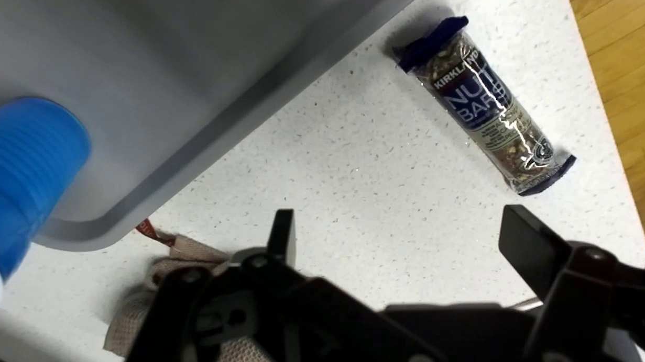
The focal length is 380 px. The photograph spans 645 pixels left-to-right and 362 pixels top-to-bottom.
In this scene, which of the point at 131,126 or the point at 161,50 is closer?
the point at 161,50

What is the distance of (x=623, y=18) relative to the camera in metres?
1.013

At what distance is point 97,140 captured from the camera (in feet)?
0.895

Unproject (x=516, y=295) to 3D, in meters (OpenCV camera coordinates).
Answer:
(0.186, 0.111, 0.367)

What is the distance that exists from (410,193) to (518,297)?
0.173m

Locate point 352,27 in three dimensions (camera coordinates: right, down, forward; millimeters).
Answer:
(17, -88, 218)

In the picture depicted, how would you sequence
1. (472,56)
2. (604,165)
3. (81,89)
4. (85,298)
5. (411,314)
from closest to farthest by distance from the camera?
(411,314) < (472,56) < (81,89) < (604,165) < (85,298)

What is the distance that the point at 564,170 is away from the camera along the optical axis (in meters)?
0.272

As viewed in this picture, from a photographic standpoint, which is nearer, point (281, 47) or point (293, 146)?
point (281, 47)

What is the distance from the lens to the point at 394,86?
252 mm

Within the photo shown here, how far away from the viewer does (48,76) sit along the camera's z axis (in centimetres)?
24.7

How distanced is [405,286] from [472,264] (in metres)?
0.064

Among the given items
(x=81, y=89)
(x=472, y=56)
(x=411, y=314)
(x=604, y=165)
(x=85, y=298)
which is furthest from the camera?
(x=85, y=298)

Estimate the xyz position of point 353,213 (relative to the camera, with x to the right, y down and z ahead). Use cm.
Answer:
(2.5, 2.6, 31.3)

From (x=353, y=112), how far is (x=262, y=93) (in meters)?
0.063

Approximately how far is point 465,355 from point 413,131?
0.680ft

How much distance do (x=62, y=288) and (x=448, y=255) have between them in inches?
14.25

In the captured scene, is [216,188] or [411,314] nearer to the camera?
[411,314]

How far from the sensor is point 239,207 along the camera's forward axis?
310mm

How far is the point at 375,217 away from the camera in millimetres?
314

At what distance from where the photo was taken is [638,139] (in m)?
1.220

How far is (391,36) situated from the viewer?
0.768ft

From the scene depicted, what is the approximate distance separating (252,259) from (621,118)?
1.446 meters
